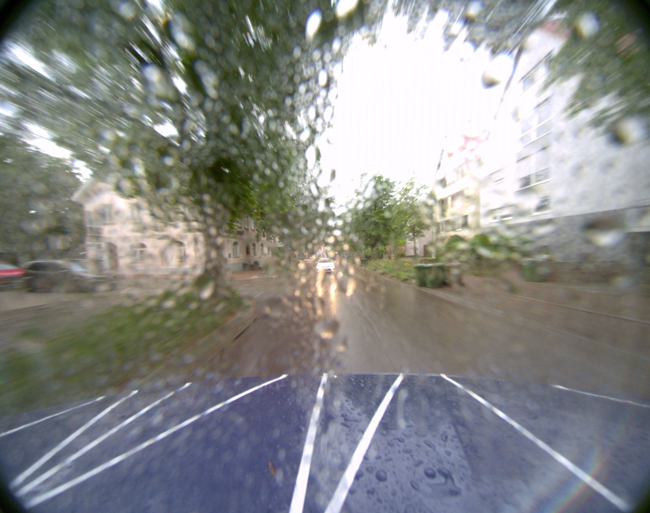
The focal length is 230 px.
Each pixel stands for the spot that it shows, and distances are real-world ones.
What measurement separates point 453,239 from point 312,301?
1581 centimetres

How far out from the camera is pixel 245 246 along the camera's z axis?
2636 cm

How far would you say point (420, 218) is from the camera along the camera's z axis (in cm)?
1344

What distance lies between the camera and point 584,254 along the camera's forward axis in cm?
1166

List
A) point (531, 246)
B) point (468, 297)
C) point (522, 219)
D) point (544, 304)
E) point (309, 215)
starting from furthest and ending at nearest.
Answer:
point (309, 215) > point (522, 219) > point (531, 246) > point (468, 297) > point (544, 304)

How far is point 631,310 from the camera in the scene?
18.9 feet

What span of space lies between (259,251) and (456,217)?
24.1 m

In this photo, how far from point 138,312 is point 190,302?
1375 mm

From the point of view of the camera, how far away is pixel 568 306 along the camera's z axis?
21.5 feet

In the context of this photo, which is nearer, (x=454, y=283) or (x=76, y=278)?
(x=454, y=283)

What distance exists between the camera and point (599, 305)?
6440mm

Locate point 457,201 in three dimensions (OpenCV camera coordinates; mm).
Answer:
(13885, -6148, 24145)

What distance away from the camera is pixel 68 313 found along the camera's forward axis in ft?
24.2

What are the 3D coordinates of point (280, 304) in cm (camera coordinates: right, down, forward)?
(-165, 165, 830)

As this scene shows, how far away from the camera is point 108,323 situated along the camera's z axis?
4.59 metres

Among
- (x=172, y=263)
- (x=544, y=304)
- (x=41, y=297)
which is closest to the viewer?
(x=544, y=304)

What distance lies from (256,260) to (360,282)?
739 inches

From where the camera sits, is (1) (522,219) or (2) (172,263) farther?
(2) (172,263)

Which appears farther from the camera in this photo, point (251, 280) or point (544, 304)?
point (251, 280)

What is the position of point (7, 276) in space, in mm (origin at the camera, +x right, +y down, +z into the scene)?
(-16832, 916, 12066)

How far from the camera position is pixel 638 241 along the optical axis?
986 cm

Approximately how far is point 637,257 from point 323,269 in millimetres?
17871

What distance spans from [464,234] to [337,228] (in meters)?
22.1
